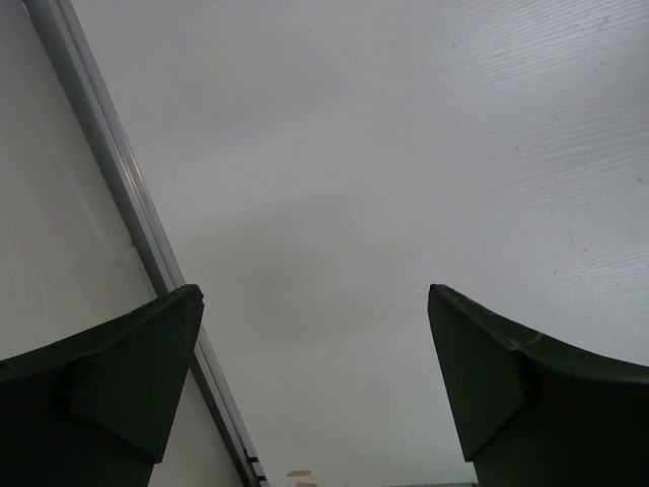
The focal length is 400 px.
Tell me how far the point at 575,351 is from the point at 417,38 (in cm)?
28.3

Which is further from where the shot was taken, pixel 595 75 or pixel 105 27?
pixel 105 27

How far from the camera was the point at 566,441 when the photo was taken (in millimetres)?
63

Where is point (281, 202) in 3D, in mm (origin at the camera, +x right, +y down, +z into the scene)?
(-42, -43, 365)

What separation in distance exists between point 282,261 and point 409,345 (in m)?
0.146

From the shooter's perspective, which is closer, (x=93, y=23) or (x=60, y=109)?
(x=93, y=23)

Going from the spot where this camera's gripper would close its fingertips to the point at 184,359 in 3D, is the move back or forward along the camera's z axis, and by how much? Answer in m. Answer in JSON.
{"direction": "back", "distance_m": 0.019}

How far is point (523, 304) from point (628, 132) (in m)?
0.153

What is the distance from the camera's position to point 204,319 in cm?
42.6

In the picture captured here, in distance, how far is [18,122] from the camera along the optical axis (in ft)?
1.242

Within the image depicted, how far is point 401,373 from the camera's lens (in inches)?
15.40

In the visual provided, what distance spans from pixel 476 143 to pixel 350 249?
0.138 m

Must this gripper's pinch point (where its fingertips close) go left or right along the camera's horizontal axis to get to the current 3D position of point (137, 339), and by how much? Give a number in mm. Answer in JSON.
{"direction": "left", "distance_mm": 42}

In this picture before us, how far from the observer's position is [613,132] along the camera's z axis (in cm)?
29.0

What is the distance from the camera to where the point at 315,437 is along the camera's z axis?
1.442 feet

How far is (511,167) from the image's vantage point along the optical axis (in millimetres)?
313

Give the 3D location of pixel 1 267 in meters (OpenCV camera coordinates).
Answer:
(-0.278, 0.015, 0.334)

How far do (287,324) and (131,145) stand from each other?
233mm

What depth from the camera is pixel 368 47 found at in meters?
0.308

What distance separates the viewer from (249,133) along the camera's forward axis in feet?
1.155

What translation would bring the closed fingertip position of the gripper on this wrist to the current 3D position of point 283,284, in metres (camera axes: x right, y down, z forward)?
(-0.037, 0.019, 0.242)

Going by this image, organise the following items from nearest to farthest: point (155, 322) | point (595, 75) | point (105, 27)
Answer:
point (155, 322) < point (595, 75) < point (105, 27)

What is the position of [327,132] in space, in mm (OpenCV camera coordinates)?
(0, -99, 336)

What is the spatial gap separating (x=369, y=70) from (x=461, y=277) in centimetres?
19.0

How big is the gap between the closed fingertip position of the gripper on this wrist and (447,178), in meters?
0.217

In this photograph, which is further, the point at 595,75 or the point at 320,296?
the point at 320,296

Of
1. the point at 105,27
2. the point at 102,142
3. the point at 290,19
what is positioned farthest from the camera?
the point at 102,142
